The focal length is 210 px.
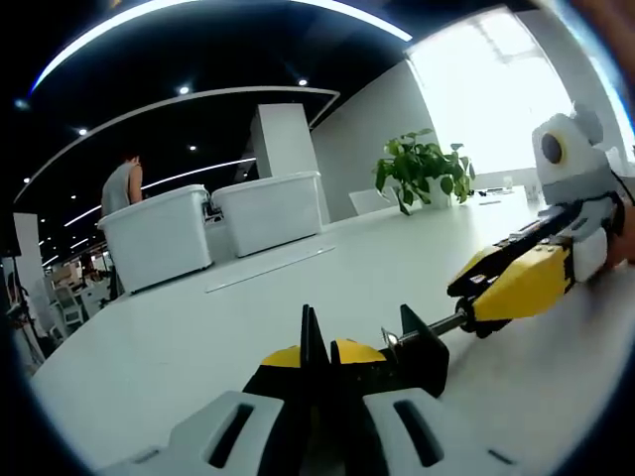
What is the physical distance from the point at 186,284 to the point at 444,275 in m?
0.59

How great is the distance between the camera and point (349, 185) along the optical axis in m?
3.60

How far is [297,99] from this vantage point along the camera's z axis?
120.79 inches

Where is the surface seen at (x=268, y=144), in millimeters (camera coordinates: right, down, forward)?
(-778, -1389, 2673)

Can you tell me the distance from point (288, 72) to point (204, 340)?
333.3cm

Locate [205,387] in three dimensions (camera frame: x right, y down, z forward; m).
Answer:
(-0.087, 0.108, 0.108)

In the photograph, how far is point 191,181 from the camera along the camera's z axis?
4348mm

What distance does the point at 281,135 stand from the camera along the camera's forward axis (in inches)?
108.34

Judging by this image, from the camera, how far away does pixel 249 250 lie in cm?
69.8

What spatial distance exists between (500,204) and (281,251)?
29.43 inches

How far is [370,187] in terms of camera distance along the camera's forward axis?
3.19 metres

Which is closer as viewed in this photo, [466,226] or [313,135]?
[466,226]

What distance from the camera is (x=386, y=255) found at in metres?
0.34

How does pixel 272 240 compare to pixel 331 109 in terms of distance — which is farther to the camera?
pixel 331 109

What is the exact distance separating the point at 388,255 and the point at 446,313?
0.20 metres

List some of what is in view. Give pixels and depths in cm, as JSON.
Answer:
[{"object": "black clamp fixture", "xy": [417, 349], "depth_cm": 8.0}, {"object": "white desk", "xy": [198, 337], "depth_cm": 18.7}]

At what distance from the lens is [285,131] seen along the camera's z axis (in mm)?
2778

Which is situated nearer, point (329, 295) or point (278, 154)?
point (329, 295)
